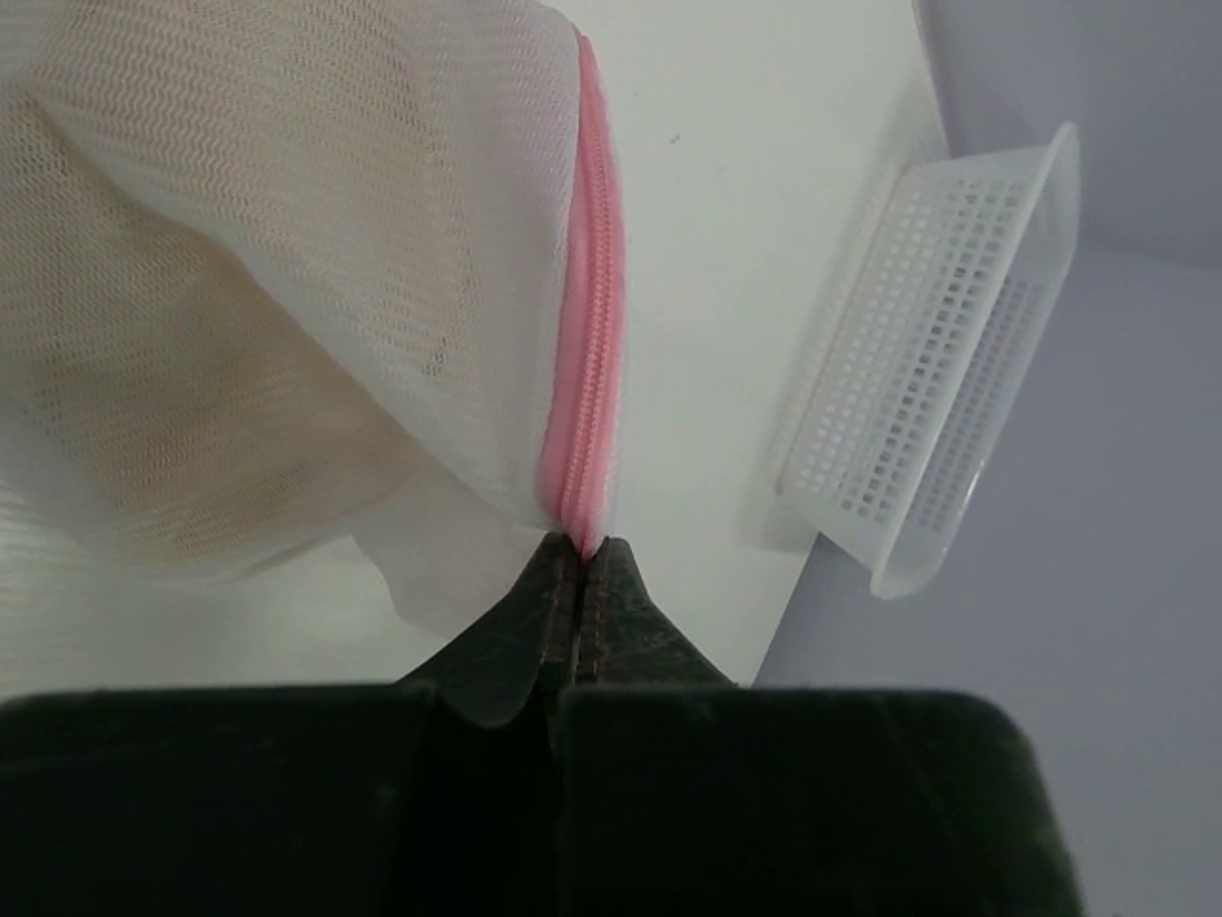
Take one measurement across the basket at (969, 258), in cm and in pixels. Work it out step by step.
Physical size ≈ 29.2 cm
Opposite edges: (848, 552), (1014, 151)
Apparent size = √((1014 - 848)² + (552 - 151)²) = 434 px
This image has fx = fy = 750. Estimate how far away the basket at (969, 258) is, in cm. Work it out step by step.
Distance from the camera = focal length × physical size / apparent size = 750 × 29.2 / 434 = 50.5 cm
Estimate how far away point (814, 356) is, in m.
0.556
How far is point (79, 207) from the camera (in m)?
0.165
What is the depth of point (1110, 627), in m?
0.641
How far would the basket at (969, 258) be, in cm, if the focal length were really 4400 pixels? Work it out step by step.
Distance from the camera = focal length × physical size / apparent size = 4400 × 29.2 / 434 = 296.0 cm
